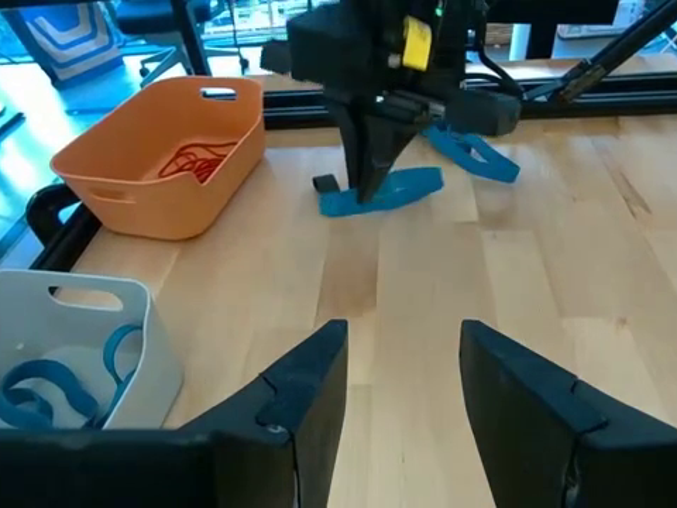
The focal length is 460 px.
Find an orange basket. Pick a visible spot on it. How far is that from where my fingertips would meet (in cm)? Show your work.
Where the fingertips would meet: at (409, 338), depth ≈ 11.0 cm
Orange basket: at (157, 202), depth ≈ 39.2 cm
Ahead = object depth - fingertip depth = 39.2 - 11.0 = 28.2 cm
Right of the fingertips ≈ -19.0 cm
Down from the fingertips ≈ -6.7 cm
Distance = sqrt(ahead^2 + right^2 + down^2) = sqrt(28.2^2 + (-19.0)^2 + (-6.7)^2) = 34.7 cm
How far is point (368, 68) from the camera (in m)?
0.252
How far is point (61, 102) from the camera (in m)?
2.805
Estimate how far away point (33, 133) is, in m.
2.543
